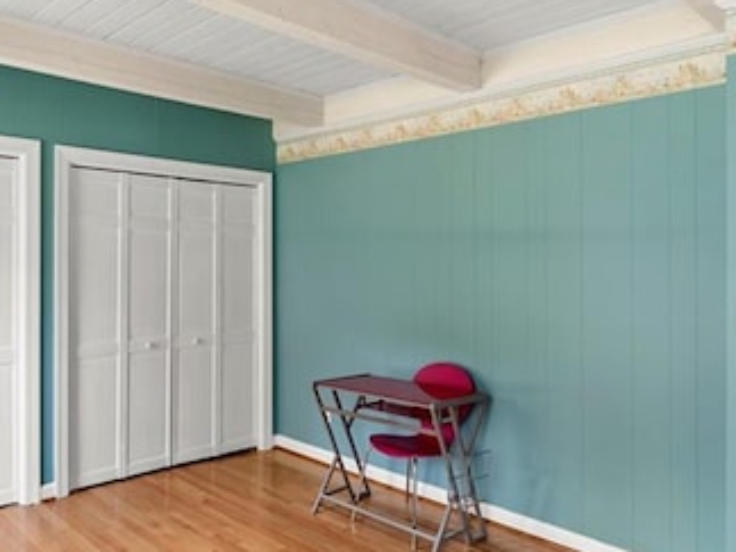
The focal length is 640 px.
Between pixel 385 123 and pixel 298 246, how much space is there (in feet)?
3.85

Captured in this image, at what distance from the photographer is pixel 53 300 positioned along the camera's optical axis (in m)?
3.61

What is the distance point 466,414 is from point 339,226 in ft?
5.15

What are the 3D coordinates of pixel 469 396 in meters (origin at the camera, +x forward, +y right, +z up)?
(3.59, 0.51, -0.64)

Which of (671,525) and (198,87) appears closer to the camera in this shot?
(671,525)

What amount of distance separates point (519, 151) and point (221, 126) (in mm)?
2128

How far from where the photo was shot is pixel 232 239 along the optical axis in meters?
4.71

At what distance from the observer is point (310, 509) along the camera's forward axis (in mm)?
3796

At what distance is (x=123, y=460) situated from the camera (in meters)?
4.06

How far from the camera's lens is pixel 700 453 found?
10.2 ft

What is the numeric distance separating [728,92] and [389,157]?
2043 mm

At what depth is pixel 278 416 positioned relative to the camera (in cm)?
501

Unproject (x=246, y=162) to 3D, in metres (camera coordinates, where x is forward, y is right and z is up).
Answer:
(4.75, -0.94, 0.86)

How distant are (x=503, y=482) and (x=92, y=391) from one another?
98.6 inches

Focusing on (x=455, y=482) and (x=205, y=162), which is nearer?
(x=455, y=482)

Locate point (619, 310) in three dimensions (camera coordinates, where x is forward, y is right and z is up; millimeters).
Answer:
(3327, 1164, -155)

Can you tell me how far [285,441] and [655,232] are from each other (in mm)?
3003

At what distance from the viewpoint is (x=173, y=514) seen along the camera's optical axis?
11.8ft

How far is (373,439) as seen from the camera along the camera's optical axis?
11.7 ft

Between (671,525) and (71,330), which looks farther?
(71,330)

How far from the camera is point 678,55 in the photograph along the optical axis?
121 inches

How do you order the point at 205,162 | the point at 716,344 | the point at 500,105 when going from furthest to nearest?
the point at 205,162 → the point at 500,105 → the point at 716,344

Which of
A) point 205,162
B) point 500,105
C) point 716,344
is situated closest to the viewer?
point 716,344
